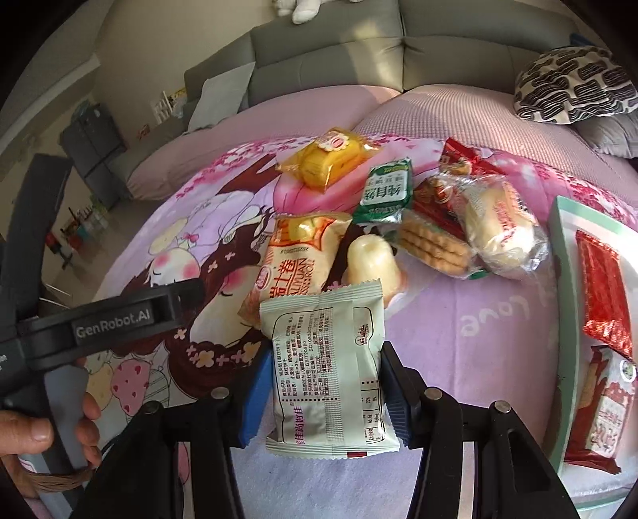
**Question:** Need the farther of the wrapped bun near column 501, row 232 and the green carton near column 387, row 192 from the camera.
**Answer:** The green carton.

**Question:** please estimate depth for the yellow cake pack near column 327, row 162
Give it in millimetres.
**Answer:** Approx. 224 mm.

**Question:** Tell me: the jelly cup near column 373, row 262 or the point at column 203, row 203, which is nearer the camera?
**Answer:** The jelly cup near column 373, row 262.

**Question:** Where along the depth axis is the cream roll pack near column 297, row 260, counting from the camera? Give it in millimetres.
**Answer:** Approx. 157 mm.

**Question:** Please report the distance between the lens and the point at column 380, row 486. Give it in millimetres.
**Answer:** Approx. 91 mm.

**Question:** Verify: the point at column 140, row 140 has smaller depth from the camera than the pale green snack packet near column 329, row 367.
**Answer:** No.

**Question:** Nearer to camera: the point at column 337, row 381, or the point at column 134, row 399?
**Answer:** The point at column 337, row 381.

